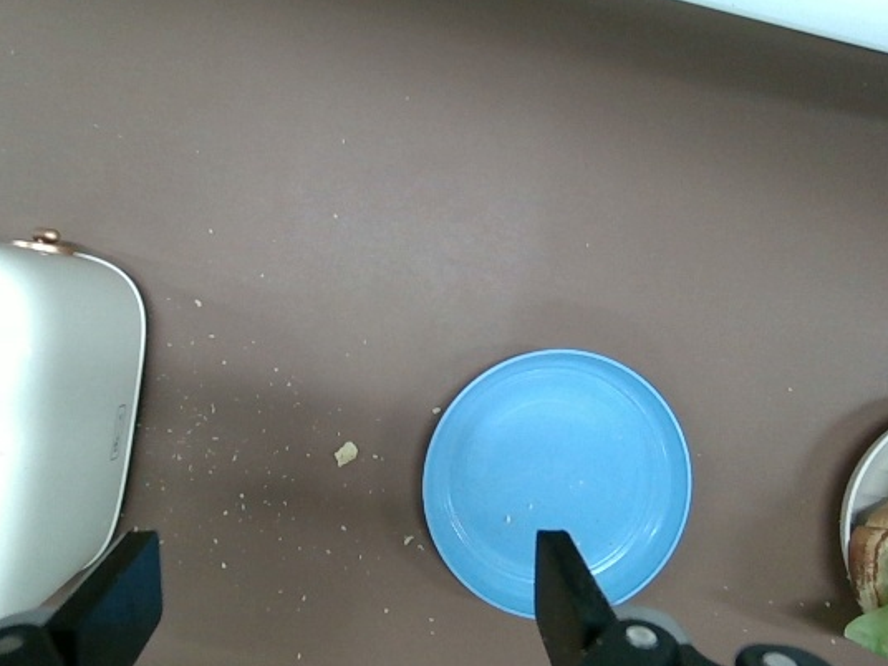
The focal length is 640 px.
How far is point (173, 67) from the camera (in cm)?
47.8
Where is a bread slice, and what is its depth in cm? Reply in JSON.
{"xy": [883, 542], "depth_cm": 45.9}
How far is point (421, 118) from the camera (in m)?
0.49
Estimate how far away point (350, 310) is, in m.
0.48
